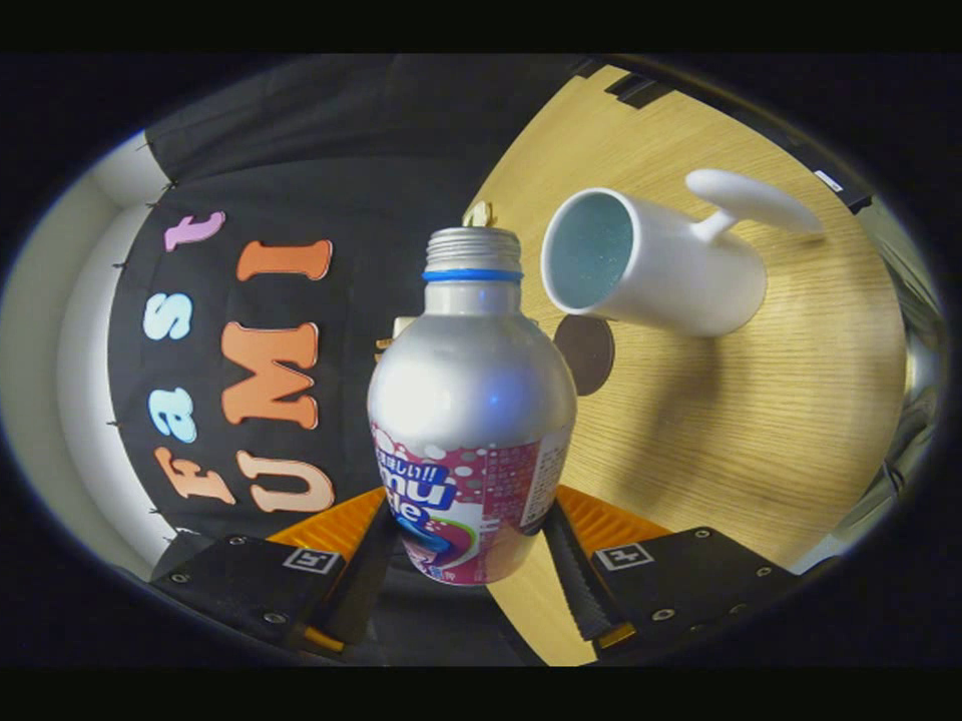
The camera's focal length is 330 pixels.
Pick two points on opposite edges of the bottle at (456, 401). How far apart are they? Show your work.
Real size ~ 6.3 cm
Edge pixels: (372, 379), (570, 431)
Size in the image = sqrt((570 - 372)**2 + (431 - 379)**2) = 205 px
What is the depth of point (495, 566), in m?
0.11
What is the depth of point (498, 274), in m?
0.09
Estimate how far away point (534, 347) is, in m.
0.09
